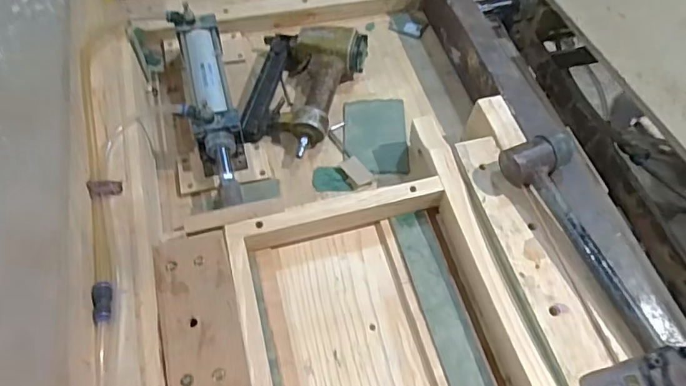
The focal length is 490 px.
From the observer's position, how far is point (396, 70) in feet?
2.639

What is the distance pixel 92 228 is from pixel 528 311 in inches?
18.84

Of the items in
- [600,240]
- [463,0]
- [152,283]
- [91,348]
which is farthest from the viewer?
[463,0]

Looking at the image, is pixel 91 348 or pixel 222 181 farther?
pixel 222 181

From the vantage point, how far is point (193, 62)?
68.7 centimetres

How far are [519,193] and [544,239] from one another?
0.207 feet

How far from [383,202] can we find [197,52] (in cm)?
34.8

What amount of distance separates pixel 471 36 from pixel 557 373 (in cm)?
47.7

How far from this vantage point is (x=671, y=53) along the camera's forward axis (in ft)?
2.290

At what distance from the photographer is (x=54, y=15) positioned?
23.59 inches

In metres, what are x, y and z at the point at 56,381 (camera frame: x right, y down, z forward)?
(-0.234, 0.155, 0.402)

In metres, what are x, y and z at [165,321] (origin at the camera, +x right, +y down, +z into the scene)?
(-0.180, 0.131, 0.501)

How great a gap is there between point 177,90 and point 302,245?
32.4 centimetres

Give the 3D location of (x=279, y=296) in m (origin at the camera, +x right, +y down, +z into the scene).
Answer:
(-0.075, 0.122, 0.579)

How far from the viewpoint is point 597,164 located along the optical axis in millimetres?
741

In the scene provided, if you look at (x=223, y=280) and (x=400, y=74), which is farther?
(x=400, y=74)

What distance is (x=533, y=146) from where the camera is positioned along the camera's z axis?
0.584 meters

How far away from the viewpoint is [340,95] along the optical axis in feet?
2.515

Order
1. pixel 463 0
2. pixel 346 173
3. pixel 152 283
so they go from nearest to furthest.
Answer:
pixel 152 283
pixel 346 173
pixel 463 0

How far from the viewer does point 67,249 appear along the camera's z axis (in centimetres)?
46.6

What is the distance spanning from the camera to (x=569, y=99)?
0.791 metres

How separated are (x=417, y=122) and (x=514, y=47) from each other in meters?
0.302

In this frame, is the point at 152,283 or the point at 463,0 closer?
the point at 152,283
